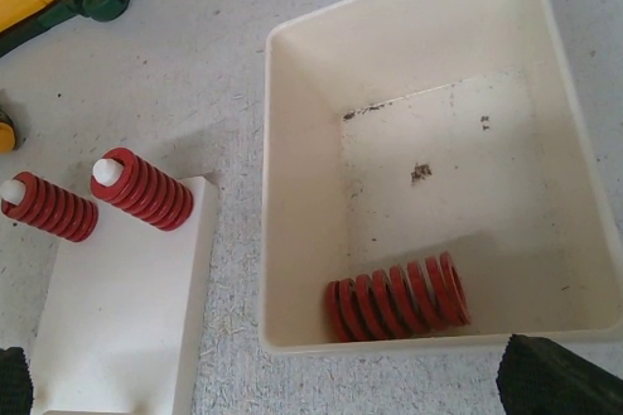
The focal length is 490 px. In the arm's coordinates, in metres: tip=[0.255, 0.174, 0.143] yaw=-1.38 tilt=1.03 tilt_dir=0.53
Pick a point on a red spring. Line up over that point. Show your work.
Red spring: at (396, 304)
Spot straight below the gripper: (418, 408)
Error right in the image ~ 0.002 m
Error up in the image ~ 0.037 m
Image right, in the arm's axes = (cos(yaw), sin(yaw)) = (cos(-1.38), sin(-1.38)) = (0.190, -0.982)
Image up, in the arm's axes = (-sin(yaw), cos(yaw)) = (0.982, 0.190)
Move = error right * image right + error up * image up = 0.002 * (0.190, -0.982) + 0.037 * (0.982, 0.190) = (0.037, 0.005) m
New position = tip + move = (0.255, 0.174) + (0.037, 0.005) = (0.292, 0.179) m
Length of the move = sqrt(0.037**2 + 0.005**2) = 0.037 m
Lined up already (within 0.02 m)? 0.037 >= 0.02, so no
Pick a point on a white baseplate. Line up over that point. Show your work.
White baseplate: at (116, 351)
Spot straight below the gripper: (418, 408)
Error right in the image ~ -0.160 m
Error up in the image ~ 0.033 m
Image right, in the arm's axes = (cos(yaw), sin(yaw)) = (cos(-1.38), sin(-1.38)) = (0.190, -0.982)
Image up, in the arm's axes = (-sin(yaw), cos(yaw)) = (0.982, 0.190)
Move = error right * image right + error up * image up = -0.160 * (0.190, -0.982) + 0.033 * (0.982, 0.190) = (0.002, 0.163) m
New position = tip + move = (0.255, 0.174) + (0.002, 0.163) = (0.257, 0.337) m
Length of the move = sqrt(0.002**2 + 0.163**2) = 0.163 m
Lined up already (within 0.02 m)? 0.163 >= 0.02, so no
